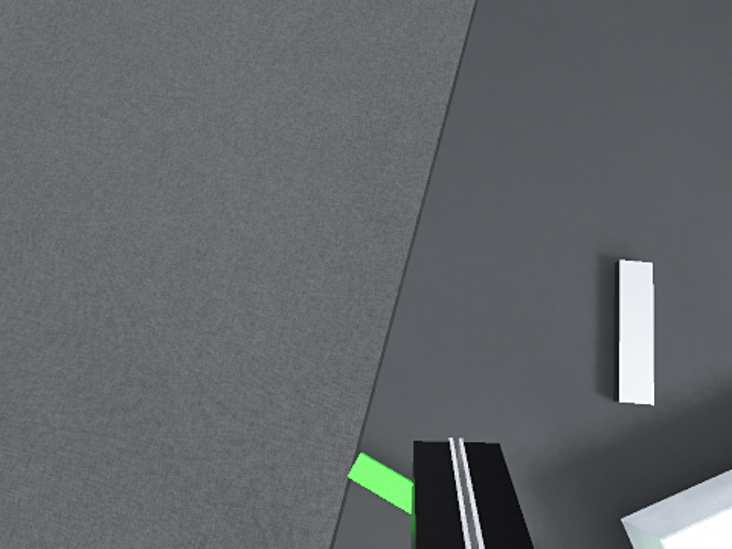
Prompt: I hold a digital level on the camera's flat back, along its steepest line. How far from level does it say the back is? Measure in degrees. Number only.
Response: 13

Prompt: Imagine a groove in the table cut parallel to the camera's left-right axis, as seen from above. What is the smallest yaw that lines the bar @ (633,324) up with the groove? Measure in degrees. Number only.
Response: 84

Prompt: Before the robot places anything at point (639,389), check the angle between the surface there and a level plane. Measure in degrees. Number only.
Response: 0

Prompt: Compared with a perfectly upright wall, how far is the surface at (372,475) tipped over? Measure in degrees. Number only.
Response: 90

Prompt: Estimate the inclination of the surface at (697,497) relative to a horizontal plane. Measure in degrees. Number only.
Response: 90

